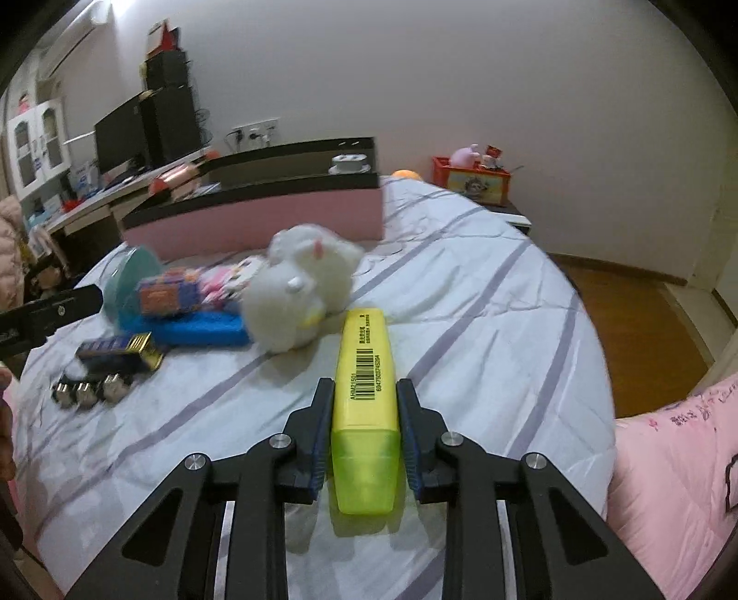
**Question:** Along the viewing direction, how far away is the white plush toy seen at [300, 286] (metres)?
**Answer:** 0.123 m

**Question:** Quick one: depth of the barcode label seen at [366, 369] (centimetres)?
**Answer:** 10.9 cm

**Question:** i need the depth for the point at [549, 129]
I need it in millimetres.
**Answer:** 947 mm

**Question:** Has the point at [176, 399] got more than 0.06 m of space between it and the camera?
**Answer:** yes

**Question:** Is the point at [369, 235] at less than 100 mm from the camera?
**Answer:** no

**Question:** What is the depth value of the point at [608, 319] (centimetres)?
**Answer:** 108.7 cm

